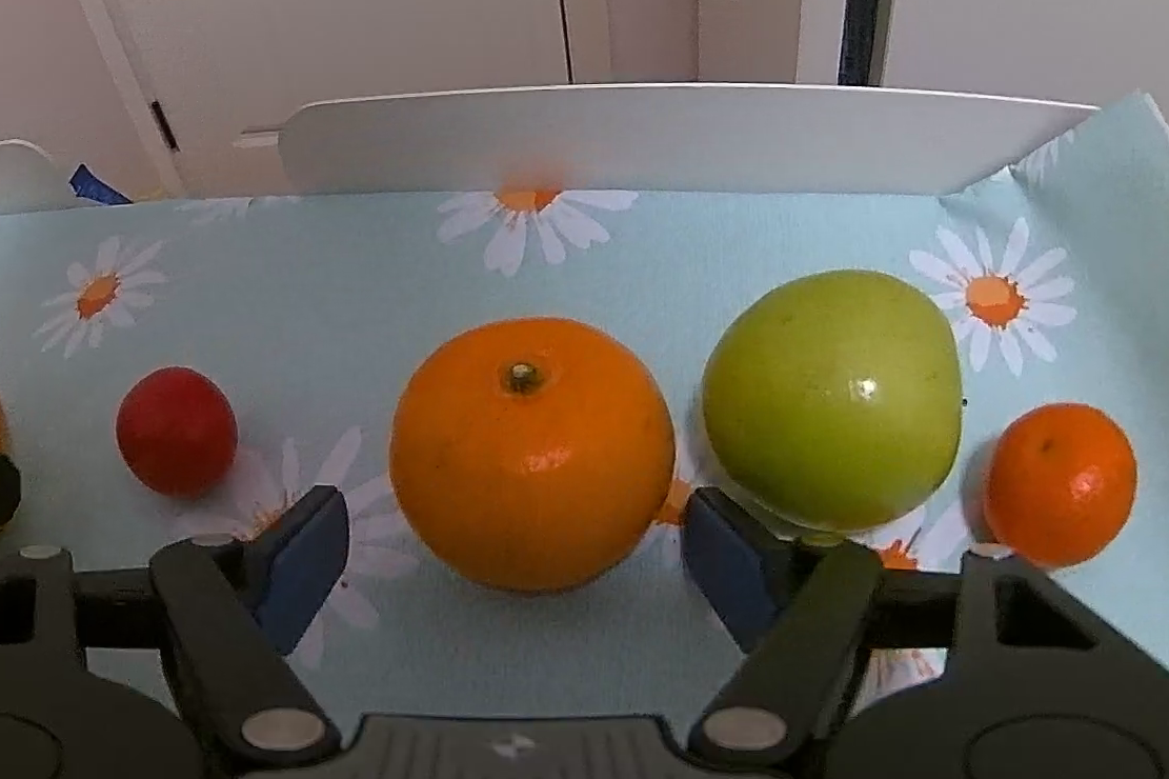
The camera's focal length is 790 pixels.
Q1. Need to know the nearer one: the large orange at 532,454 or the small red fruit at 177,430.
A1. large orange

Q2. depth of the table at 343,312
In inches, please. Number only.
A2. 9.0

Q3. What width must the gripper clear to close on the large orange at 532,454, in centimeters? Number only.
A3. 5.6

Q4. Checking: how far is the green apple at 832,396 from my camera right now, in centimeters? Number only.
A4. 13.7

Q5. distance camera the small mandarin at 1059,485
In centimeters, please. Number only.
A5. 13.1

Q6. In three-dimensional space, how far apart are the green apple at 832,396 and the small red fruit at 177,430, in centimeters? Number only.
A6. 14.8

